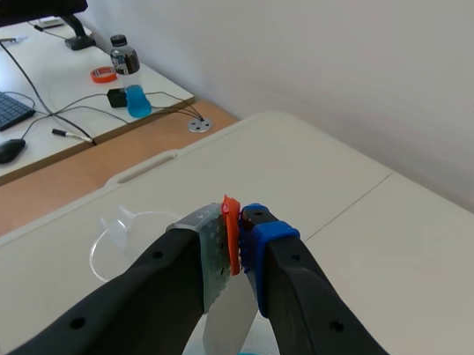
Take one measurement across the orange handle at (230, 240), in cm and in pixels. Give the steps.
Physical size ≈ 2.8 cm
Opposite edges: (230, 197), (231, 274)
Size in pixels = √((231 - 230)² + (274 - 197)²) = 77 px
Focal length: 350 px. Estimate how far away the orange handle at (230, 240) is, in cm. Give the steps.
Depth = focal length × physical size / size in pixels = 350 × 2.8 / 77 = 12.7 cm
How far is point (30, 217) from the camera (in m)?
0.768
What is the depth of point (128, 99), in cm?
102.3
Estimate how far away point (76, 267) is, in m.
0.410
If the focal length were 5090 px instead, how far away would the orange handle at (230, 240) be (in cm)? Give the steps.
Depth = focal length × physical size / size in pixels = 5090 × 2.8 / 77 = 185.1 cm
